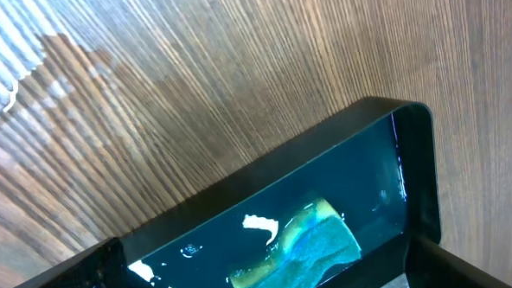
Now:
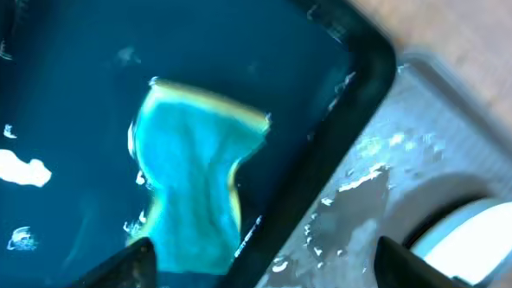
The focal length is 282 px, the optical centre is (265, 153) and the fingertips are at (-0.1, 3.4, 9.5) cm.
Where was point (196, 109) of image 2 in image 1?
[345, 230]
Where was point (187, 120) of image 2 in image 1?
[336, 233]
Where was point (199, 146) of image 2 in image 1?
[329, 248]
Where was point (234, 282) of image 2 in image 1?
out of view
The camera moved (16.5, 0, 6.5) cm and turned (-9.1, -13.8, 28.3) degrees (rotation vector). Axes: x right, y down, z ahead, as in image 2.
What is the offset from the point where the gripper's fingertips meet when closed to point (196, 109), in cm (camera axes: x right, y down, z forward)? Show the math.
Match in image 1: (345, 230)
Lens distortion: small
Corrected for the turn = (345, 230) rotated by (9.1, 13.8, -28.3) degrees = (440, 123)
Parallax in x = 440 - 196 = 244 px
Pixels from centre = 440 - 265 = 175 px
Depth = (focal length * move right - pixels from centre * move ahead) / parallax = (282 * 16.5 - 175 * 6.5) / 244 = (4653 - 1137.5) / 244 = 3515.5 / 244 = 14.4 cm
Right of the camera = (x - centre x) * depth / focal length = (196 - 265) * 14.4 / 282 = -3.5 cm
Down from the camera = (y - centre y) * depth / focal length = (109 - 153) * 14.4 / 282 = -2.2 cm
Offset = (right, down, depth) - fingertips = (-3.5, -2.2, 14.4) - (-0.1, 3.4, 9.5) = (-3.4, -5.6, 4.9) cm
Would the fingertips close on that exact spot? no
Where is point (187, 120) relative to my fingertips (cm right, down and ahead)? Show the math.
Match in image 1: (336, 233)
Lens distortion: small
Corrected for the turn = (336, 233) rotated by (9.1, 13.8, -28.3) degrees = (431, 130)
Parallax in x = 431 - 187 = 244 px
Pixels from centre = 431 - 265 = 166 px
Depth = (focal length * move right - pixels from centre * move ahead) / parallax = (282 * 16.5 - 166 * 6.5) / 244 = (4653 - 1079) / 244 = 3574 / 244 = 14.6 cm
Right of the camera = (x - centre x) * depth / focal length = (187 - 265) * 14.6 / 282 = -4.0 cm
Down from the camera = (y - centre y) * depth / focal length = (120 - 153) * 14.6 / 282 = -1.7 cm
Offset = (right, down, depth) - fingertips = (-4.0, -1.7, 14.6) - (-0.1, 3.4, 9.5) = (-3.9, -5.1, 5.1) cm
Would the fingertips close on that exact spot? no
